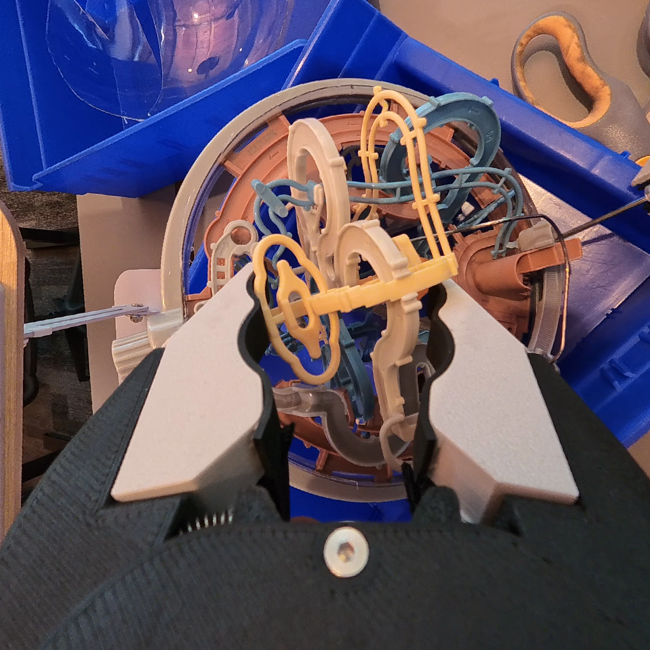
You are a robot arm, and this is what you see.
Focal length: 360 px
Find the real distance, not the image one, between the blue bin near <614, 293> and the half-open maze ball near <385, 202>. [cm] 15.8 cm.
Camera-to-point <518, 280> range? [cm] 16.7 cm.
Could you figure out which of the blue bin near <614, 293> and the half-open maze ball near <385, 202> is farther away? The blue bin.
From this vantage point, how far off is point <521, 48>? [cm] 19.3 cm.
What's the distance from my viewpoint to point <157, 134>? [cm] 23.9 cm.
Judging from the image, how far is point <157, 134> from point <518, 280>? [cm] 24.2 cm.
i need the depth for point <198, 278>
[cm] 16.1 cm.
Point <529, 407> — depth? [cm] 7.3 cm.
